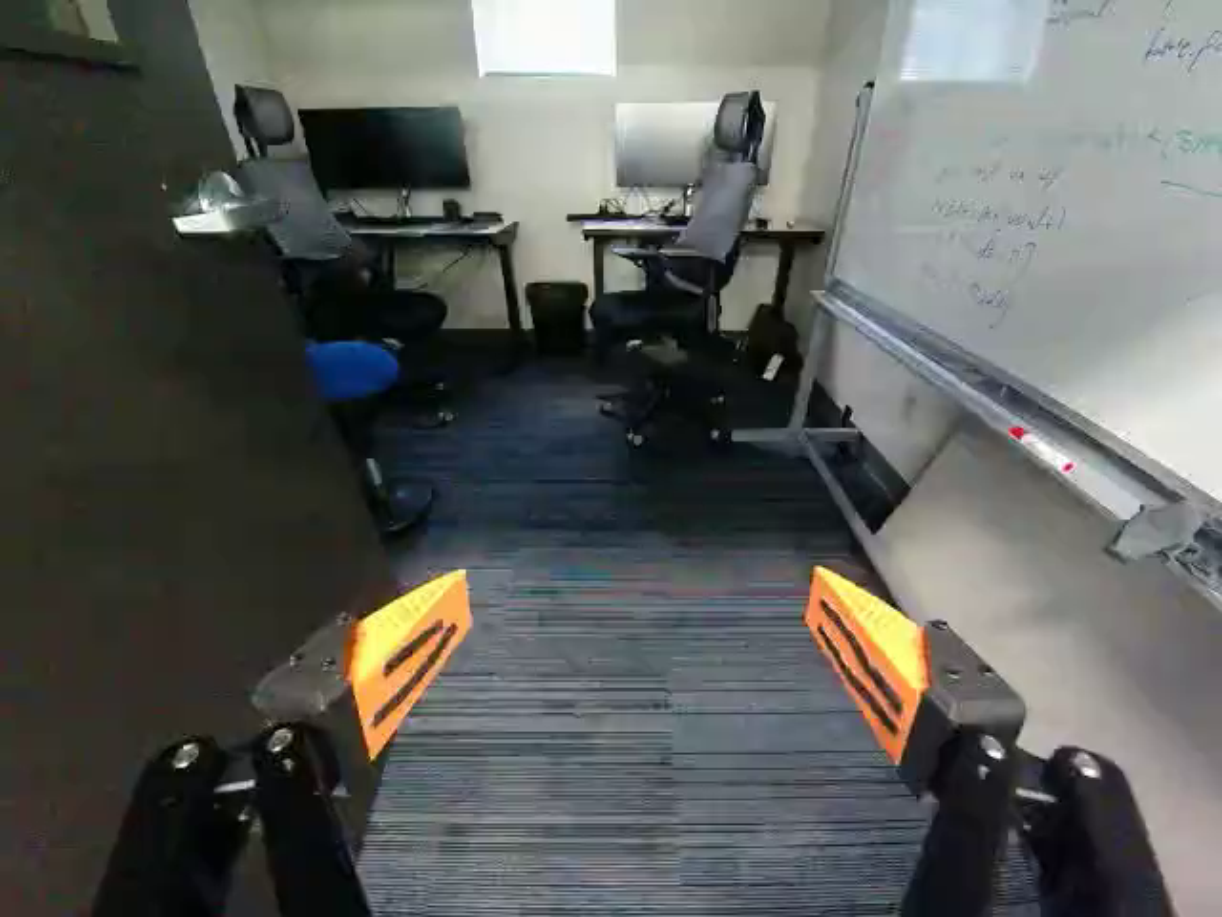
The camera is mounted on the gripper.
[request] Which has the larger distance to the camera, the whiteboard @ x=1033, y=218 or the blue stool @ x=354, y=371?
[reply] the blue stool
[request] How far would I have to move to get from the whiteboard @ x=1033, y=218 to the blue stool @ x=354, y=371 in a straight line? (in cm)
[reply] 153.7 centimetres
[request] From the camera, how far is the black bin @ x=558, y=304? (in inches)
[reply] 110.9 inches
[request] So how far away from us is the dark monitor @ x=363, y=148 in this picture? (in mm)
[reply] 2370 millimetres
